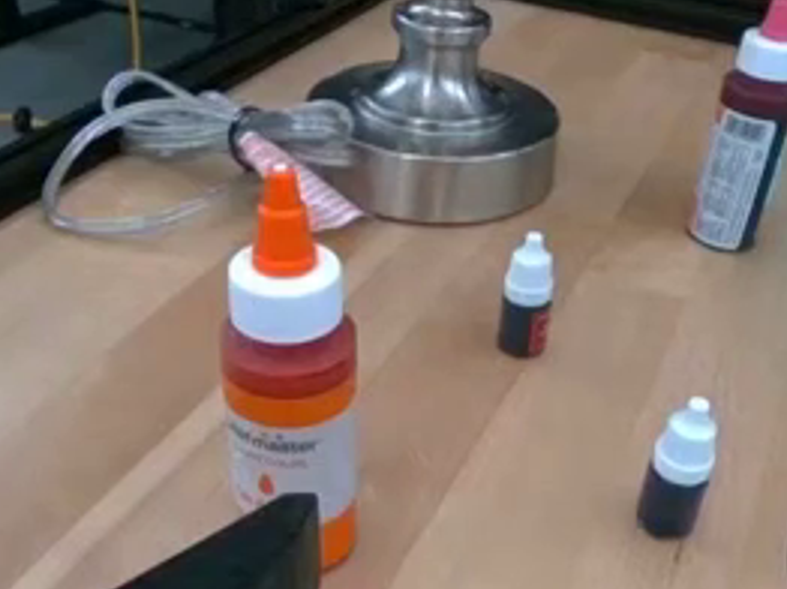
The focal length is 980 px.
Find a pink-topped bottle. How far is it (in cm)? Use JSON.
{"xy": [764, 79], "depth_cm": 40.6}
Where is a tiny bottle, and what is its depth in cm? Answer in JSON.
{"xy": [533, 265], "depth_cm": 35.8}
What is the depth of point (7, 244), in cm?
41.2
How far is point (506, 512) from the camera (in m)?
0.311
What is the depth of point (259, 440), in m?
0.249
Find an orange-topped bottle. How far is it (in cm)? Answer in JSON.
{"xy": [283, 332], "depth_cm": 23.3}
